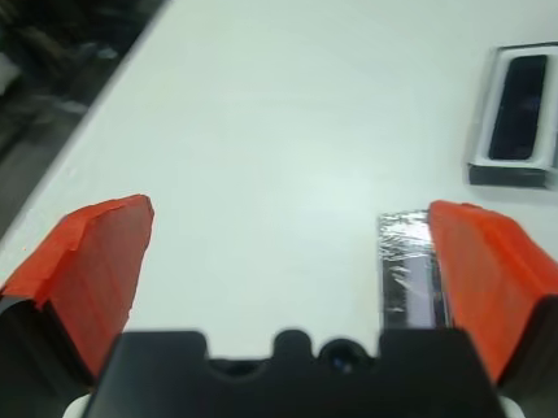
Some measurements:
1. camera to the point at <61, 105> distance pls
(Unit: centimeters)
228.7 centimeters
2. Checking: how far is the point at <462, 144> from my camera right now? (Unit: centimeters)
29.9 centimeters
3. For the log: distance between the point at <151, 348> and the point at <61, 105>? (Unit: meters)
2.600 meters
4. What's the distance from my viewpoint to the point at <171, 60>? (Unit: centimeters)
60.2 centimeters
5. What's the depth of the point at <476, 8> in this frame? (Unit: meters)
0.366 meters
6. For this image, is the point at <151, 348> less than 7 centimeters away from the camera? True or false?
true
